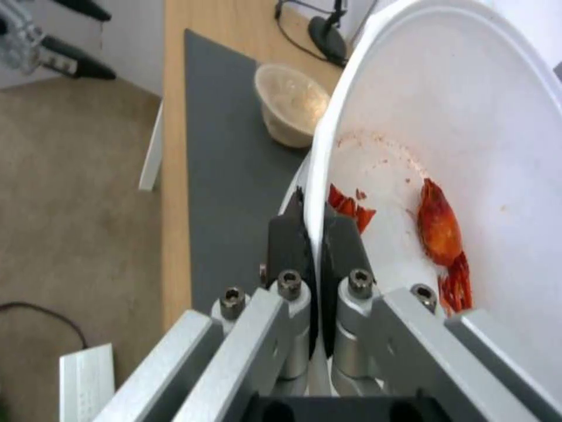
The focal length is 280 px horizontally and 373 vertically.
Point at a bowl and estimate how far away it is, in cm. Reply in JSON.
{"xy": [293, 100], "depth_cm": 63.0}
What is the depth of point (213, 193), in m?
0.46
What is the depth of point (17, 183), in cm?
100.3
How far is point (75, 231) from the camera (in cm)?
102.7
